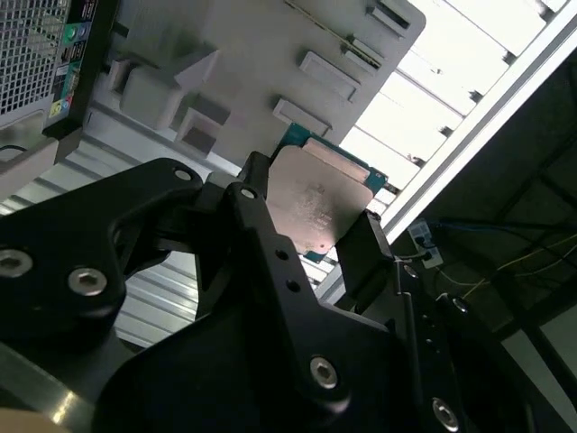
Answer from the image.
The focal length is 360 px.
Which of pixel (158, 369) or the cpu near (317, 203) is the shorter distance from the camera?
pixel (158, 369)
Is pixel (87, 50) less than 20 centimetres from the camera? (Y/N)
N
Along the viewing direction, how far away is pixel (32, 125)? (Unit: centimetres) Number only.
29.1
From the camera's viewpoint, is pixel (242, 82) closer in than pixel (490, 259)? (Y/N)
Y
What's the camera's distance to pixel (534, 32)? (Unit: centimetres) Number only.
30.6
